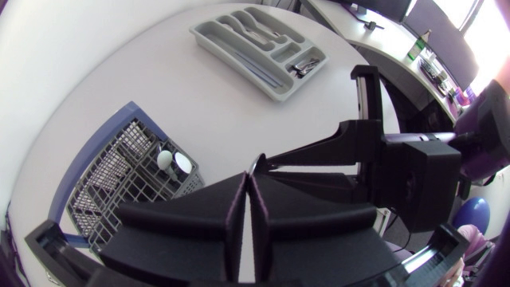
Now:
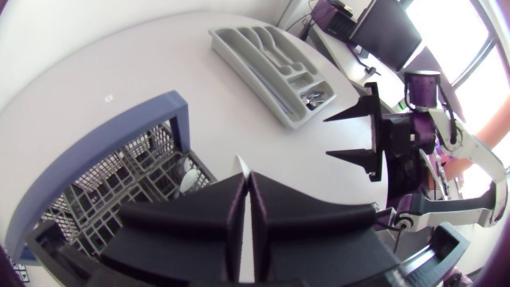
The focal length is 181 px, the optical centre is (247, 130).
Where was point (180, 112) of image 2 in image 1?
[137, 114]
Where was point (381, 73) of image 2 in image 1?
[383, 26]
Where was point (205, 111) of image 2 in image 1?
[197, 102]
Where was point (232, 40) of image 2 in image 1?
[214, 30]
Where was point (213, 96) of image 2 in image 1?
[202, 87]
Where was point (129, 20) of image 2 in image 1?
[119, 40]
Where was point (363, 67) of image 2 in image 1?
[362, 23]
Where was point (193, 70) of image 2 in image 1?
[182, 69]
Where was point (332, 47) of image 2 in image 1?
[325, 10]
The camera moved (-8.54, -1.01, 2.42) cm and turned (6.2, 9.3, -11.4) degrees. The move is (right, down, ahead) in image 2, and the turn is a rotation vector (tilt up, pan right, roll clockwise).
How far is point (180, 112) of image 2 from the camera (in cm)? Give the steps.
In image 1: (137, 114)
Lens distortion: too large to triangulate
Depth: about 12.0 cm
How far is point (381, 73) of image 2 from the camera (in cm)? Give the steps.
In image 1: (383, 26)
Lens distortion: too large to triangulate
Depth: about 113.7 cm
